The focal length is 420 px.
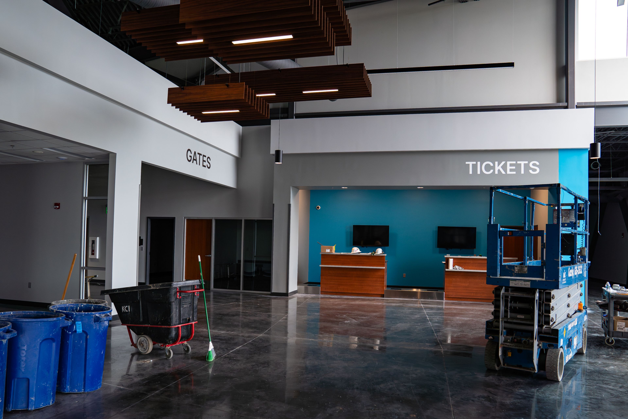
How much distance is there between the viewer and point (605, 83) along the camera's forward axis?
954 cm

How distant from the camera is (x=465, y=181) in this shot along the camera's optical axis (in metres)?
9.93

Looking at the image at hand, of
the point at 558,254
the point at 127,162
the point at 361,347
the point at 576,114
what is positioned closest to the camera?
the point at 558,254

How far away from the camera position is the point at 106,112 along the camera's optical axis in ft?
21.7

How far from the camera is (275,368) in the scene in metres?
4.76

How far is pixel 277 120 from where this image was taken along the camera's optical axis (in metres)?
10.9

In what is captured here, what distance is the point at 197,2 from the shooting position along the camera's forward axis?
474cm

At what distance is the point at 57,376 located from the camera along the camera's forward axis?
12.6 ft

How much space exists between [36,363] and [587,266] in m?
6.85

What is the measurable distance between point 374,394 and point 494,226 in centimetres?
230

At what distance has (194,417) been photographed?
3.46 metres

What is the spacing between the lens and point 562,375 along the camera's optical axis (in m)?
4.71

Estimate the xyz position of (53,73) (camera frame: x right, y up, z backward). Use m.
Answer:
(-3.48, 1.81, -5.56)

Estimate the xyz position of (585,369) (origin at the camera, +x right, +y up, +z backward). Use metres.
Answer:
(3.28, -1.94, -5.03)

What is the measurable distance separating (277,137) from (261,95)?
3017 millimetres

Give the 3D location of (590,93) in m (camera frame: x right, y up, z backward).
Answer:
(6.40, 2.69, -9.60)

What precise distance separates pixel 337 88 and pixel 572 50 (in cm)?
611

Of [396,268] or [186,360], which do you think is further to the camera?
[396,268]

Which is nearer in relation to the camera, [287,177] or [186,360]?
[186,360]

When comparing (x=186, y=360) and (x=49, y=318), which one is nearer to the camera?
(x=49, y=318)

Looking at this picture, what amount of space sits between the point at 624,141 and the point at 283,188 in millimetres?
10068

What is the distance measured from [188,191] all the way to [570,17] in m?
10.6

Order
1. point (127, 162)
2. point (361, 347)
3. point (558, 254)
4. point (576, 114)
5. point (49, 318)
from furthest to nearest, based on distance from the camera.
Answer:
point (576, 114) > point (127, 162) > point (361, 347) > point (558, 254) > point (49, 318)
